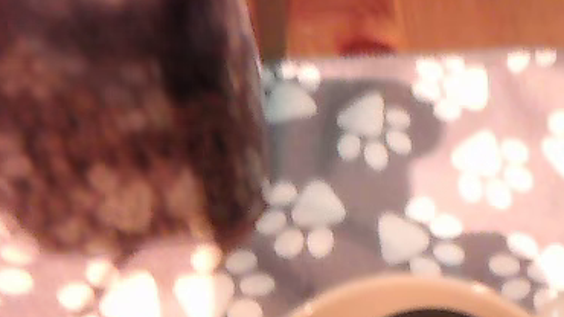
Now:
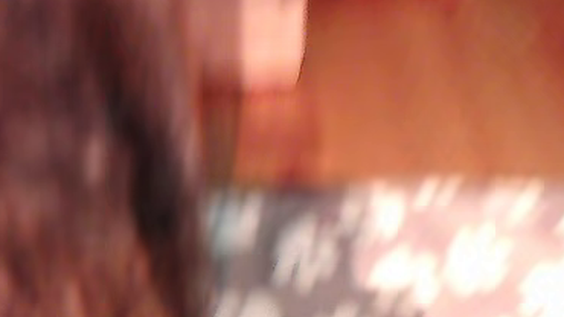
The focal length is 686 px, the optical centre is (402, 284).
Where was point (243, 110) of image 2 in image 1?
out of view
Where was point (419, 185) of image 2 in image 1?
[507, 53]
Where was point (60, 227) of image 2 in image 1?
[72, 78]
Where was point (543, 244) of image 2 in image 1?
out of view
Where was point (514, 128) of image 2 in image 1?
out of view
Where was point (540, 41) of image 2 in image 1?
out of view
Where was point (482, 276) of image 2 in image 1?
out of view
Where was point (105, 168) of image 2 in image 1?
out of view
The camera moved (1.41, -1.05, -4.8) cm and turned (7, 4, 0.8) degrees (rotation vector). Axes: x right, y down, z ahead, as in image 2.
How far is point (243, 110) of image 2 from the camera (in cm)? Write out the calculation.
Match in image 1: out of view, so can't triangulate
Depth by eye ≈ 36.0 cm
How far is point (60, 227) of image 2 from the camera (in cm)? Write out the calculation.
Match in image 1: (72, 78)
Lens distortion: small
With the camera's turn undone = (72, 78) rotated by (-7, -4, -0.8) degrees = (19, 166)
Shift in y = 166 − 227 = -61 px
Pixels from centre = 166 − 284 = -118 px
Depth = (focal length × move down − pixels from centre × move ahead) / shift = (686 × (-1.05) − (-118) × (-4.8)) / (-61) = (-720.3 − 566.4) / (-61) = -1286.7 / (-61) = 21.1 cm
